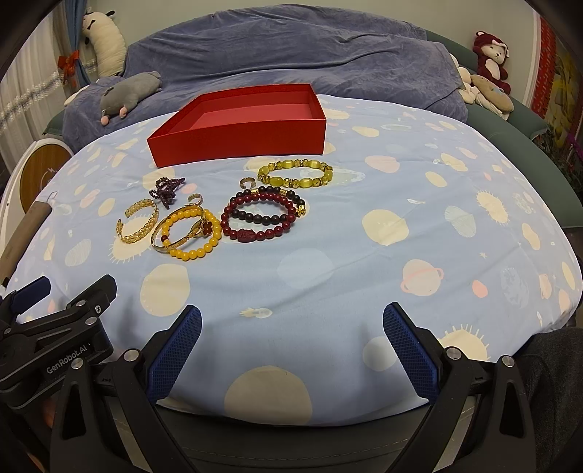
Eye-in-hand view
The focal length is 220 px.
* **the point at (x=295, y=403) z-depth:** 112 mm.
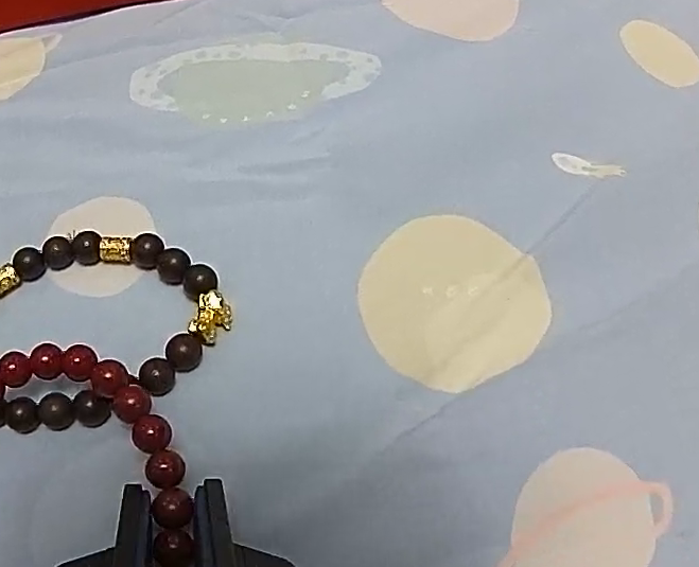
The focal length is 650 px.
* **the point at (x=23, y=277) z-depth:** 149 mm.
